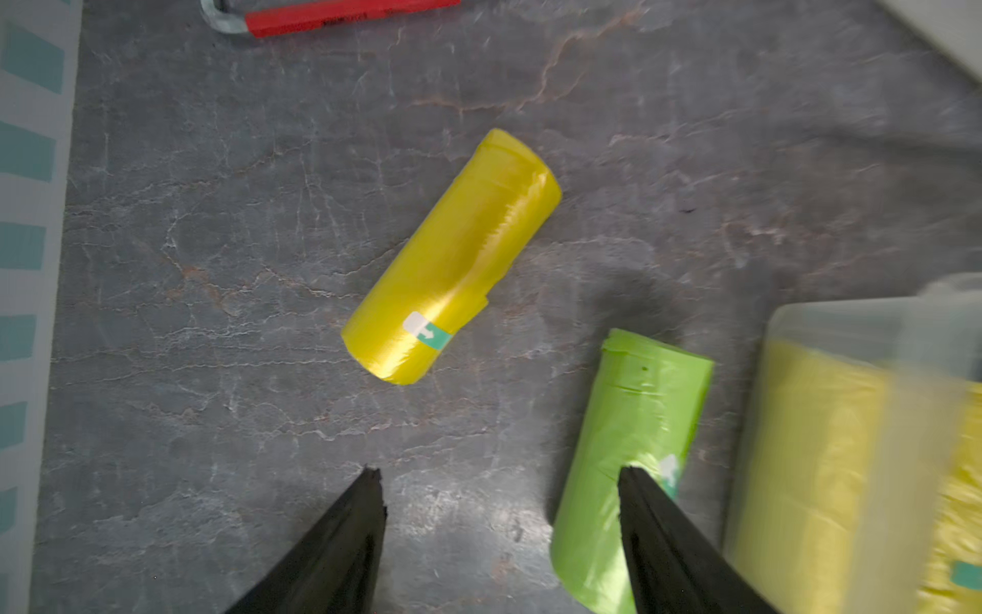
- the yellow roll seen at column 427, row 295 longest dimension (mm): 125
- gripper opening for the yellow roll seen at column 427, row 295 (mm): 46
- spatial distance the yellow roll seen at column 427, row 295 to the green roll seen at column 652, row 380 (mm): 114
